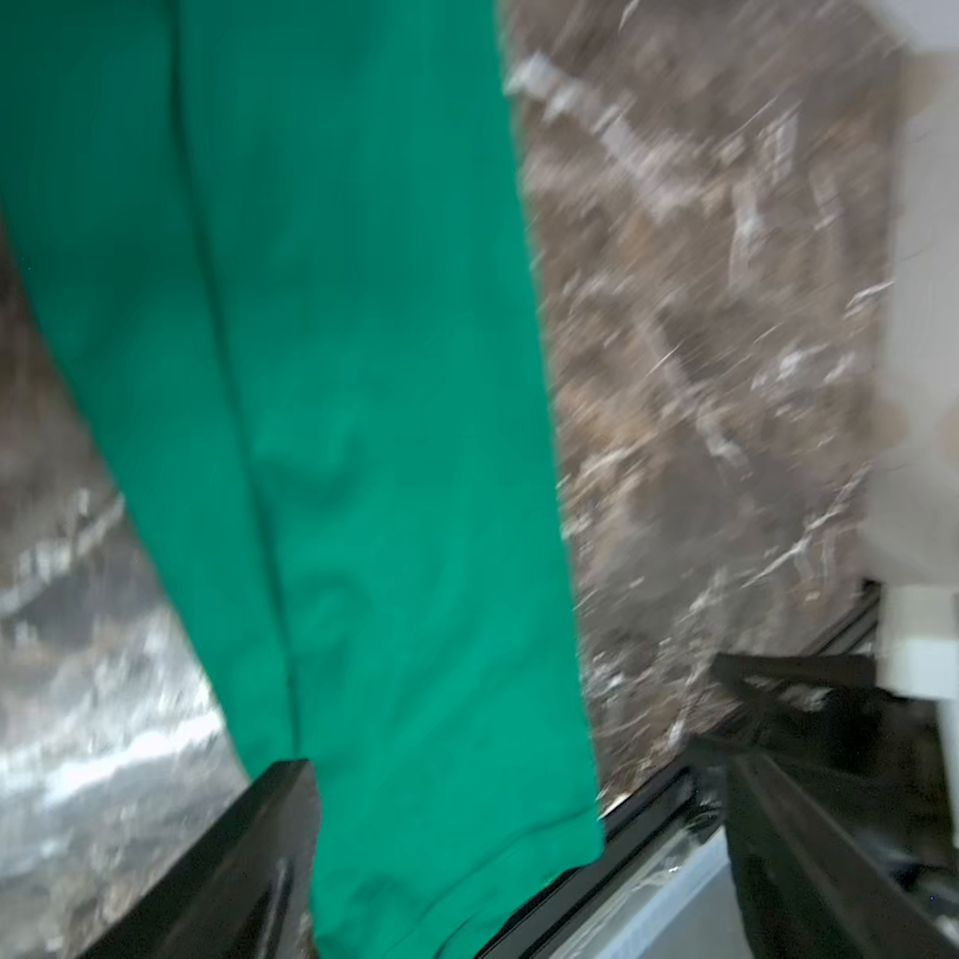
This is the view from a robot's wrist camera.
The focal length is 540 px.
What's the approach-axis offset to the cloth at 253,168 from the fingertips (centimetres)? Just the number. 13.1
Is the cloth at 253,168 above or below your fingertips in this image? above
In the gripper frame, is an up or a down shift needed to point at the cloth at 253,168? up
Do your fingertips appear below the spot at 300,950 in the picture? no
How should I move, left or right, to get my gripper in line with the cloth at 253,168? left
